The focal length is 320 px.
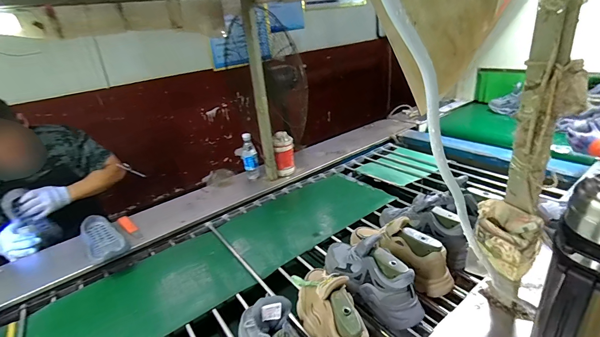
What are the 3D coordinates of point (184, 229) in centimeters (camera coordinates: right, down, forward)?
(-41.7, 22.1, 114.0)

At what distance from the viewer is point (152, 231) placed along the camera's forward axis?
1.12 meters

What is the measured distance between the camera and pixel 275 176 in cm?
136.5

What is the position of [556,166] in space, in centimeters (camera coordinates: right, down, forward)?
(97.4, -0.9, 120.3)

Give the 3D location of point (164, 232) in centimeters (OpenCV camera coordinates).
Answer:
(-48.0, 22.6, 112.1)

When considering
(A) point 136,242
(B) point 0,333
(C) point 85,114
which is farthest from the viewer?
(C) point 85,114

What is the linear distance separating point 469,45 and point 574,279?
32.3 centimetres

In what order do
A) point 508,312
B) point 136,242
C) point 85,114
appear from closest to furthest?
point 508,312
point 136,242
point 85,114

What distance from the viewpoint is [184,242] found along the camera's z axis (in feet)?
3.56

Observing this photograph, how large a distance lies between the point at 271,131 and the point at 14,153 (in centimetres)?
91.1

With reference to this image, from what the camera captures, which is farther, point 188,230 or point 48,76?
point 48,76

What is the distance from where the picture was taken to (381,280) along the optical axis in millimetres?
716

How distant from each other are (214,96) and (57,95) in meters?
0.99

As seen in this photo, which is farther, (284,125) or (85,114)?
(85,114)

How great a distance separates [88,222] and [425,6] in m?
1.22

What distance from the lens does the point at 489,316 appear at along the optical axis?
68.2 cm

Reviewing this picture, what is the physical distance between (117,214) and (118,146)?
18.78 inches

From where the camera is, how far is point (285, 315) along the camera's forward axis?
2.053 ft

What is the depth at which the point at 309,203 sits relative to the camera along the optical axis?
131.5 cm

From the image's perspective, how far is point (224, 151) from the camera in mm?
2609

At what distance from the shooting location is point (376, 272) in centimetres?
72.6

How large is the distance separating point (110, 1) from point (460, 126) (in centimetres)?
180.6
